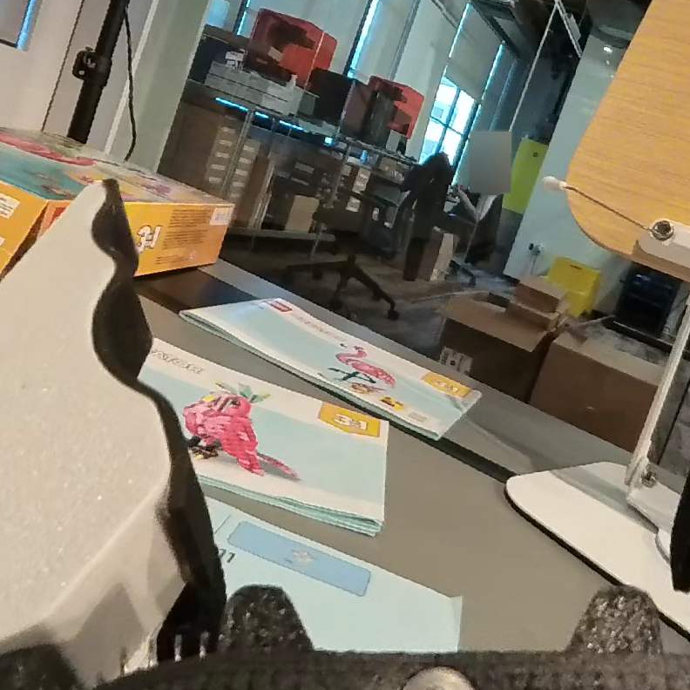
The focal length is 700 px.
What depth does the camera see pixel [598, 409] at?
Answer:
about 273.9 centimetres
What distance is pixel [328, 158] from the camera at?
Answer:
about 466.0 centimetres
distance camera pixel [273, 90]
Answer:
about 366.6 centimetres
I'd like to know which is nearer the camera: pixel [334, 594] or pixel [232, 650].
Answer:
pixel [232, 650]
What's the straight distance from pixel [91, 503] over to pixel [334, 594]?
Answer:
about 20.8 centimetres
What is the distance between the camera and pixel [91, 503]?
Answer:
about 7.7 centimetres
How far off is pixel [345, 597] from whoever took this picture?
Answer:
about 27.2 centimetres
